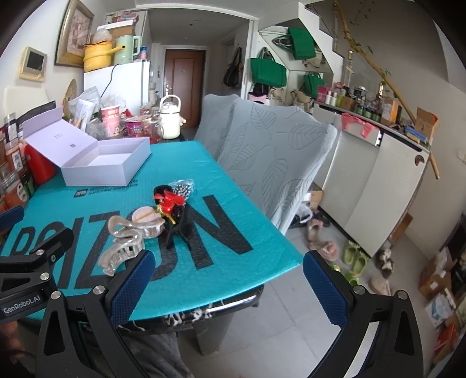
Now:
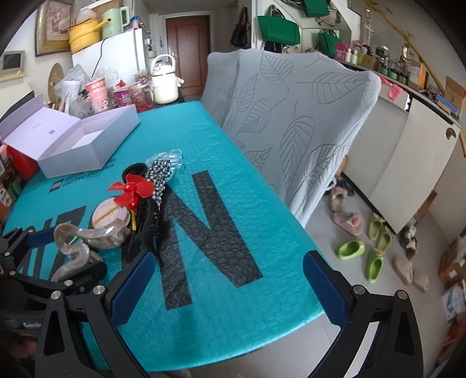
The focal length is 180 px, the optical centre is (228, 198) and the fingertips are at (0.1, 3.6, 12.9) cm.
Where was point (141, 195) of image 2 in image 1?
[178, 203]
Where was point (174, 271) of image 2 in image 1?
[200, 249]
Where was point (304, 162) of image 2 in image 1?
[279, 192]
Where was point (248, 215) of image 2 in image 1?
[243, 220]
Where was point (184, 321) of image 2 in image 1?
[209, 274]
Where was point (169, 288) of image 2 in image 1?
[197, 258]
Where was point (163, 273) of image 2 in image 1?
[191, 251]
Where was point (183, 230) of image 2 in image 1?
[201, 228]
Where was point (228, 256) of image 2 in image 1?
[233, 240]
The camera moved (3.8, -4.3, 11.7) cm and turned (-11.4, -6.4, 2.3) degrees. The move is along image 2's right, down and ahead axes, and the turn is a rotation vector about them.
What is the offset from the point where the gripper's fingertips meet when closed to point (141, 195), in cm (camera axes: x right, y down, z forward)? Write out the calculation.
Same point in image 1: (178, 203)
Lens distortion: too large to triangulate
Depth by eye: about 16.9 cm
Right of the camera: about -9.0 cm
Down from the camera: about -0.3 cm
Offset = (right, down, depth) - fingertips = (-9.0, -0.3, 16.9) - (0.1, 3.6, 12.9) = (-9.1, -3.9, 4.0) cm
Between the fingers? no
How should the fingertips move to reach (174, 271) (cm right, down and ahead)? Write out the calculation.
Same point in image 1: (200, 249)
Lens distortion: too large to triangulate
Depth by eye: about 15.0 cm
Right of the camera: about -5.0 cm
Down from the camera: about 6.7 cm
Offset = (right, down, depth) - fingertips = (-5.0, 6.7, 15.0) - (0.1, 3.6, 12.9) = (-5.1, 3.1, 2.1) cm
Between the fingers? no
